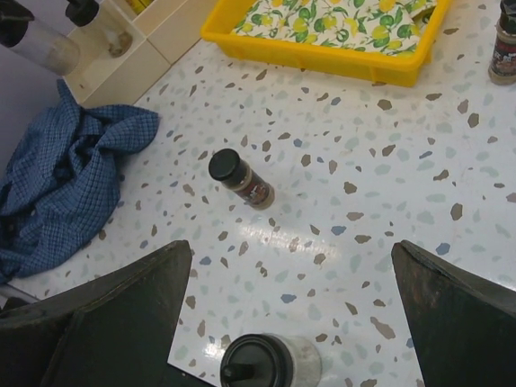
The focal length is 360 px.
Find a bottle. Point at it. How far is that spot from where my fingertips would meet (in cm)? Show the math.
Where the fingertips would meet: at (289, 246), depth ≈ 14.9 cm
Bottle: at (84, 13), depth ≈ 66.8 cm
Ahead = object depth − fingertip depth = 66.8 − 14.9 = 51.9 cm
Right of the fingertips ≈ -39.7 cm
Down from the fingertips ≈ -38.2 cm
Straight-line distance = √(ahead² + right² + down²) = √(51.9² + (-39.7)² + (-38.2)²) = 75.7 cm
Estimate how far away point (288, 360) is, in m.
0.305
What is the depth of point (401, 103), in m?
0.469
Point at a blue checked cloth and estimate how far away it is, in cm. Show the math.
Pixel: (58, 193)
Edges: (8, 279), (105, 106)
Span in the image = √((105 − 8)² + (279 − 106)²) = 198 px
True span ≈ 34.9 cm
Depth = focal length × true span ÷ span in the image = 360 × 34.9 ÷ 198 = 63.5 cm
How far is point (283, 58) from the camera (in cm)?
55.0
